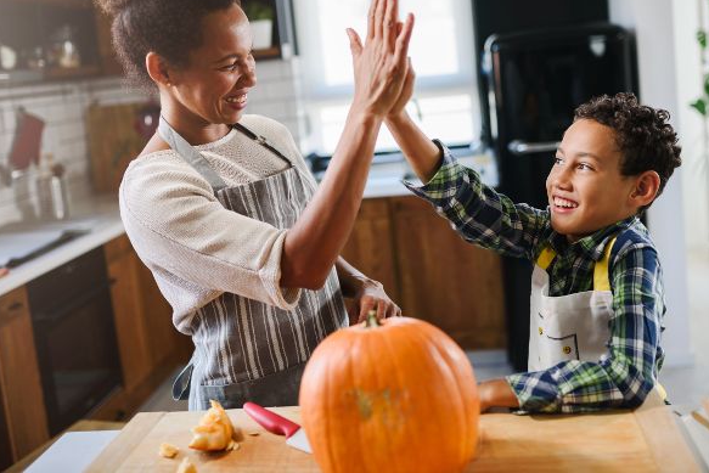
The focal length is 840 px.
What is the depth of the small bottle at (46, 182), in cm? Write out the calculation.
Edges: (44, 153), (45, 219)
Real span across the line of sight ~ 29.0 cm
Span in the image = sqrt((45 - 44)**2 + (219 - 153)**2) = 66 px
Distance from the camera = focal length * real span / span in the image = 840 * 29.0 / 66 = 369.1 cm
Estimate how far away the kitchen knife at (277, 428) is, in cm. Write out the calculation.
Edges: (243, 405), (311, 449)
Real span across the line of sight ~ 10.4 cm
Span in the image = sqrt((311 - 243)**2 + (449 - 405)**2) = 81 px
Distance from the camera = focal length * real span / span in the image = 840 * 10.4 / 81 = 107.9 cm
